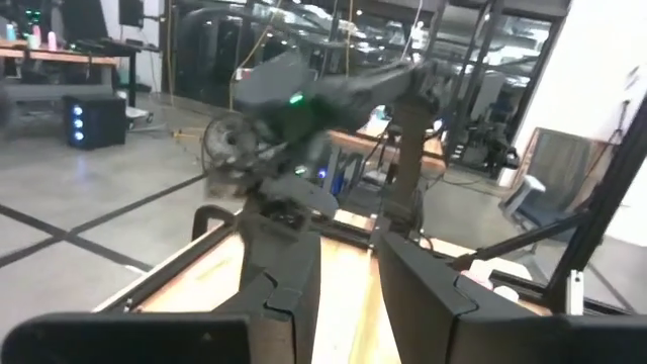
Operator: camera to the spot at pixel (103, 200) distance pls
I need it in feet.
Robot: Around 8 feet.
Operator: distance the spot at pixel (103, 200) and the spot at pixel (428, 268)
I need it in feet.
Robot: Roughly 9 feet.
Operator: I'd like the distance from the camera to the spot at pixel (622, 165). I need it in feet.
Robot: I'd say 2 feet.
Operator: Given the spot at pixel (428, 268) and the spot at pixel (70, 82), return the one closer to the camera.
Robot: Looks like the spot at pixel (428, 268).
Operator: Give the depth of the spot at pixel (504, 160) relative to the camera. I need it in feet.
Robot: Estimated at 6 feet.
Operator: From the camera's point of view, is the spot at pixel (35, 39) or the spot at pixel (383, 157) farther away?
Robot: The spot at pixel (35, 39) is further.
